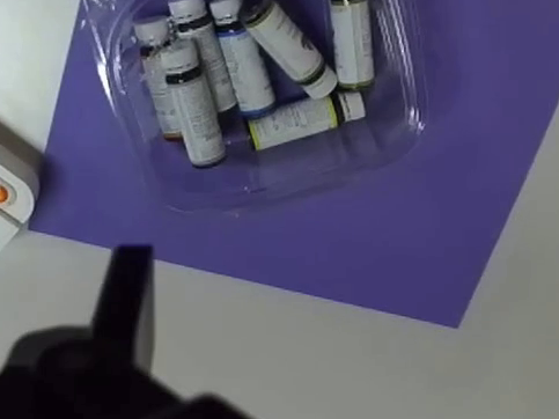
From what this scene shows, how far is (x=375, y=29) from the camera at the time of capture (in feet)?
1.79

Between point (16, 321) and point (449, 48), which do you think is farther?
point (16, 321)

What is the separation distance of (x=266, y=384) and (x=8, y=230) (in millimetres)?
239

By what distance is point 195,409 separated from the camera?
0.10 meters

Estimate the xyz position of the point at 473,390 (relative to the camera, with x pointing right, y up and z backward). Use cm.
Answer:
(15.3, -14.4, -69.1)

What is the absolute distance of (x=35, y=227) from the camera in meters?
0.58

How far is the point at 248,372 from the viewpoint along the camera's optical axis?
0.66 meters

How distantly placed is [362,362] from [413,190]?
0.15 metres

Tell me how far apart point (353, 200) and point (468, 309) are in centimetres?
13.3

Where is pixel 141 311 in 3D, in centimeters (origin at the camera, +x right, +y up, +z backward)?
(-2.2, -1.6, -13.4)

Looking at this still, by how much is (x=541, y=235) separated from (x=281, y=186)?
0.663ft

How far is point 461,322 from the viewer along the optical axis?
26.01 inches

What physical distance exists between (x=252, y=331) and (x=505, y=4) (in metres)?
0.29

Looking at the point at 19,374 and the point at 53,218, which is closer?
the point at 19,374

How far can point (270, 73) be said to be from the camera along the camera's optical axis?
54.7 cm

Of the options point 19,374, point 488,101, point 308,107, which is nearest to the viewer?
point 19,374

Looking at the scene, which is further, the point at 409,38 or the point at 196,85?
the point at 409,38

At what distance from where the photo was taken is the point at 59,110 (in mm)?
548

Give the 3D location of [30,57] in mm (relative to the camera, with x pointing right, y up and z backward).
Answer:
(-159, 97, -531)

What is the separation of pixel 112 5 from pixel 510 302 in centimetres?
36.9

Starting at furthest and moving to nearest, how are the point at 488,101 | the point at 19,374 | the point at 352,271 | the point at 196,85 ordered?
the point at 352,271, the point at 488,101, the point at 196,85, the point at 19,374

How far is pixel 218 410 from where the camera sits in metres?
0.10

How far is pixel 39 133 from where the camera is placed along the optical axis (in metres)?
0.55
